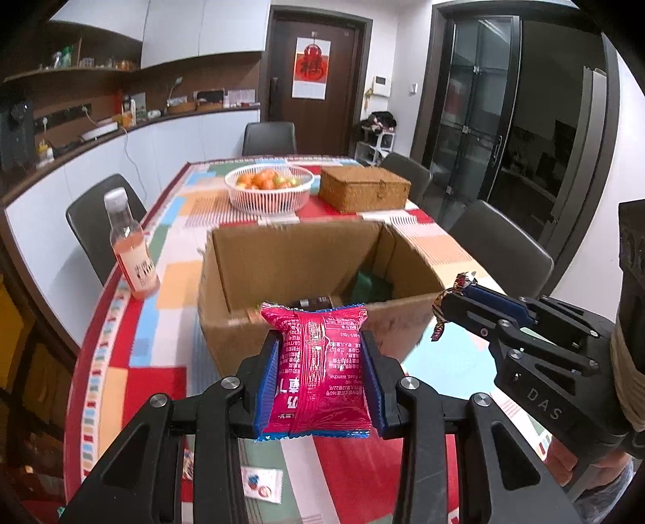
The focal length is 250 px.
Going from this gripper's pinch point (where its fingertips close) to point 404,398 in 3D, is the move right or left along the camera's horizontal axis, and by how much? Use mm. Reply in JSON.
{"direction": "right", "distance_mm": 29}

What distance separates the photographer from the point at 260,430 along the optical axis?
0.223 feet

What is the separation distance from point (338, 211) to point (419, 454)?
2.181 ft

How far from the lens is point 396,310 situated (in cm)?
21.0

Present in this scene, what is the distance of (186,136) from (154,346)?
6.247 ft

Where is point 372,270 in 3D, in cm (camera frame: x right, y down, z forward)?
(8.1, -0.6, 37.3)

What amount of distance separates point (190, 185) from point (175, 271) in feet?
1.682

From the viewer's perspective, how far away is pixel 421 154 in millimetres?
1818

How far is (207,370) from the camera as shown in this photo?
28.8 cm

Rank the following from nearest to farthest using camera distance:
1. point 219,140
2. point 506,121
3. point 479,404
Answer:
point 479,404
point 506,121
point 219,140

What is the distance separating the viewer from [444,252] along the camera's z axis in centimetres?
57.0

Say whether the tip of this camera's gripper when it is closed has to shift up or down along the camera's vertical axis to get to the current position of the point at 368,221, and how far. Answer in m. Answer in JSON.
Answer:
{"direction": "up", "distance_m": 0.105}

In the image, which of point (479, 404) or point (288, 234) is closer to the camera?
point (479, 404)

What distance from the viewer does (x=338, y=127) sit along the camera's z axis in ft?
7.450

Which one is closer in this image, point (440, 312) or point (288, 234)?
point (440, 312)

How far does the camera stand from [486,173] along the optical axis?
1237mm

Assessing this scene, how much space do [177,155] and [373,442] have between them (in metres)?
2.166

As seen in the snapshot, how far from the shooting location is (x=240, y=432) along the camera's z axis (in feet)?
0.213

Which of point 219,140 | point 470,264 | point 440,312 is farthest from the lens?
point 219,140

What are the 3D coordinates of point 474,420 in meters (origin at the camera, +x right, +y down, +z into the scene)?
(0.049, 0.046, 0.057)

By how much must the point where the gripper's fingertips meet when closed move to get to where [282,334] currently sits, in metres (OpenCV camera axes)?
(-0.018, -0.006, -0.015)

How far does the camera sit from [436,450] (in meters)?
0.048

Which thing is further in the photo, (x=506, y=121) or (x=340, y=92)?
(x=340, y=92)

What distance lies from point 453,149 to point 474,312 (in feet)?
6.211

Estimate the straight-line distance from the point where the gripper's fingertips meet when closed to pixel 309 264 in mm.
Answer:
214

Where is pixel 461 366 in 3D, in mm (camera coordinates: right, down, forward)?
(220, 143, 321)

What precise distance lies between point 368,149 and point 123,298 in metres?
2.350
